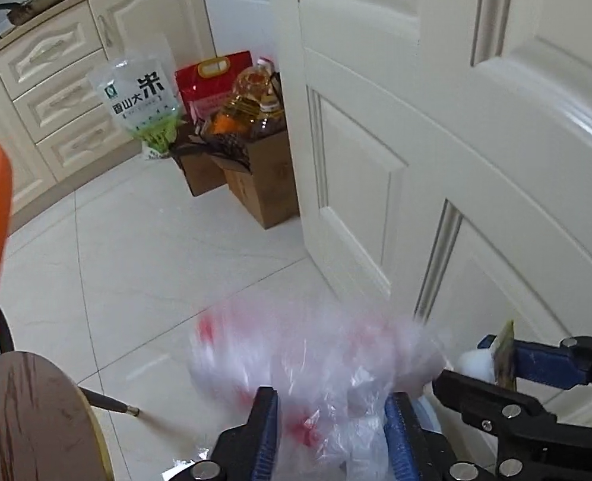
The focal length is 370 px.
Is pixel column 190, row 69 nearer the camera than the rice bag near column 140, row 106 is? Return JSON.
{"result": true}
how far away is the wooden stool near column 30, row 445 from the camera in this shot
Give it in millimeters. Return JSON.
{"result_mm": 280}
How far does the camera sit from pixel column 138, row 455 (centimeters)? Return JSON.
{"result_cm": 65.2}
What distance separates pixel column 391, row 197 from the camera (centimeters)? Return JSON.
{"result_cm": 41.1}
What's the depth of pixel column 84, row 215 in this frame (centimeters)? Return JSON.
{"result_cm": 119.6}
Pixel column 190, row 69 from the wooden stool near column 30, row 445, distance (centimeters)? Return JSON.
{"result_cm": 95.5}
